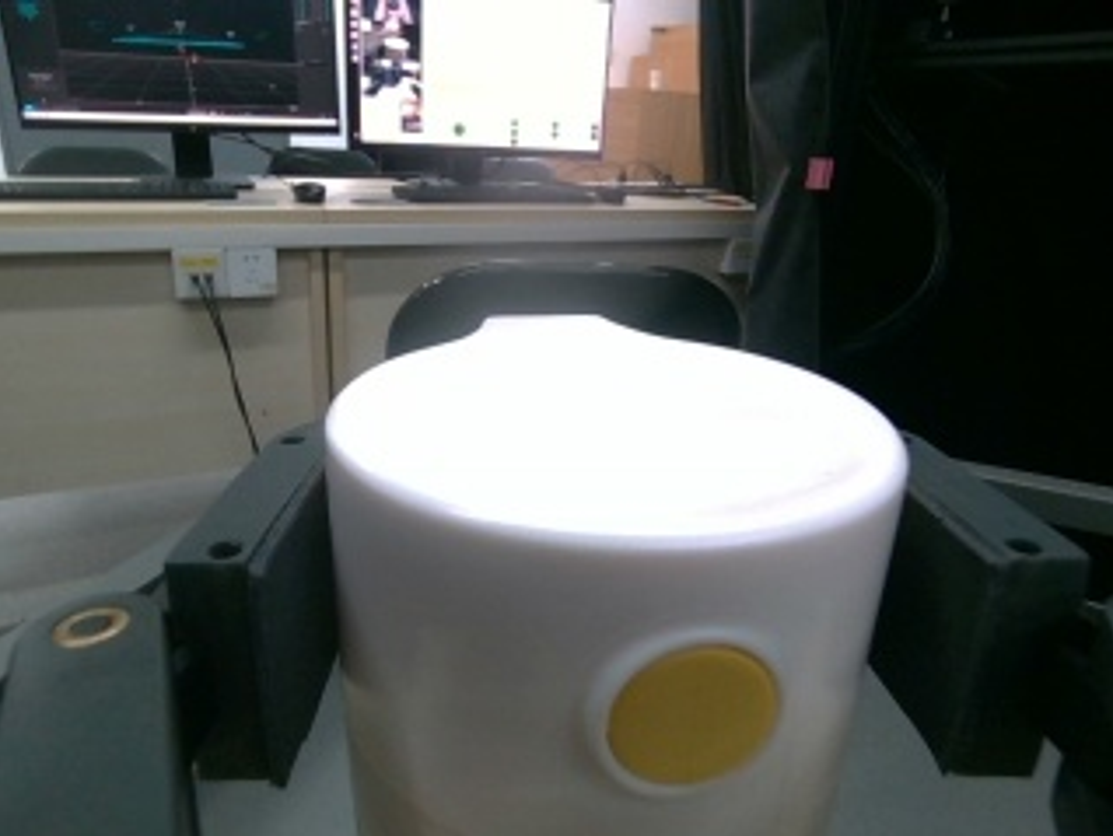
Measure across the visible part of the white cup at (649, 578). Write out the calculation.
Actual size ≈ 5.3 cm
Opposite edges: (337, 578), (880, 578)
Apparent size = 880 - 337 = 543 px
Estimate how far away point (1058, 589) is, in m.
0.070
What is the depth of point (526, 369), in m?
0.094
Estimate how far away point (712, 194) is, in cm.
192.4
